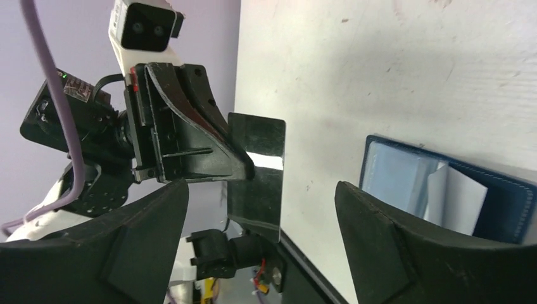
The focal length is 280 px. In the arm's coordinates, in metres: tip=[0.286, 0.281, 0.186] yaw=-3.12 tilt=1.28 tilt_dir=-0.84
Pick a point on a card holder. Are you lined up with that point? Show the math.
Card holder: pixel (394, 177)
Going straight down, the gripper lands at: (451, 168)
Gap right in the image ≈ -0.050 m
Gap up in the image ≈ -0.013 m
Image right, in the arm's axes = (cos(yaw), sin(yaw)) = (cos(-3.12), sin(-3.12)) = (-1.000, -0.022)
Image up, in the arm's axes = (-sin(yaw), cos(yaw)) = (0.022, -1.000)
Move = gap right × image right + gap up × image up = -0.050 × (-1.000, -0.022) + (-0.013) × (0.022, -1.000) = (0.050, 0.014) m
Target = tip + move = (0.286, 0.281) + (0.050, 0.014) = (0.336, 0.295) m
Length of the move = √(0.050² + 0.014²) = 0.052 m
Lined up (within 0.02 m)? 0.052 ≥ 0.02, so no
